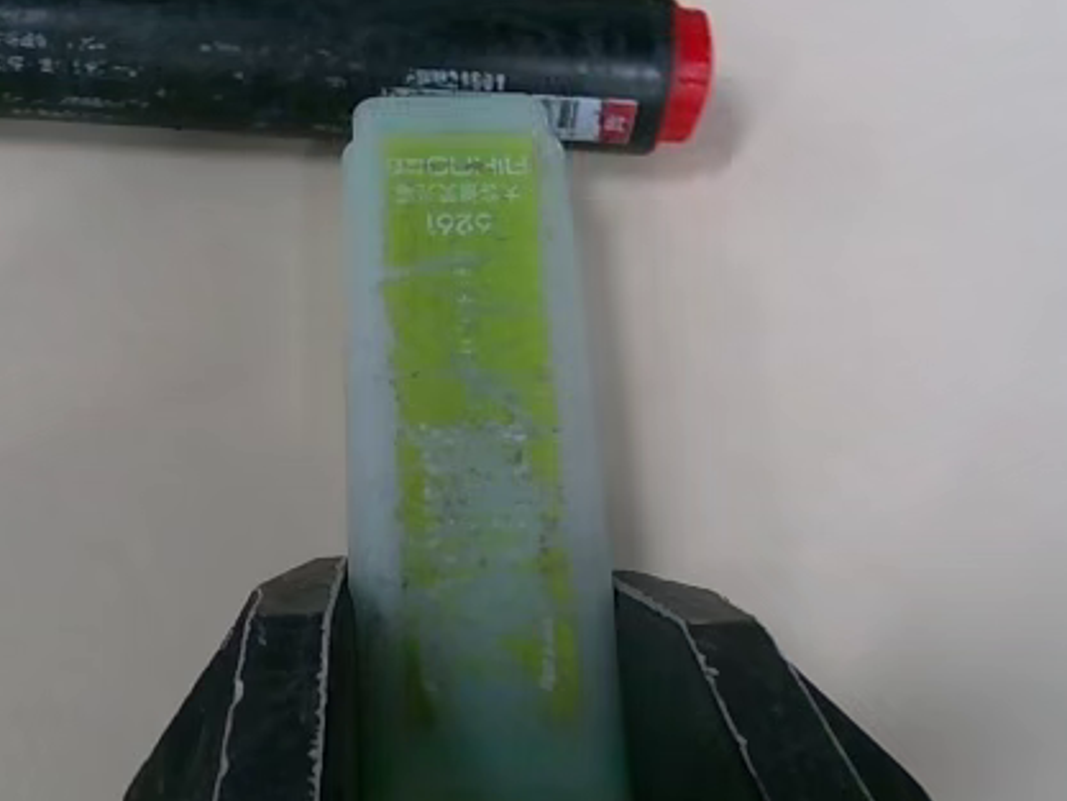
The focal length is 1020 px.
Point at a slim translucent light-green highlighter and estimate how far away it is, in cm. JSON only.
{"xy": [484, 515], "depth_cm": 8.9}
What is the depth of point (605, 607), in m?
0.09
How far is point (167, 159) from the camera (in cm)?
12.5
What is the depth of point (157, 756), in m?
0.07
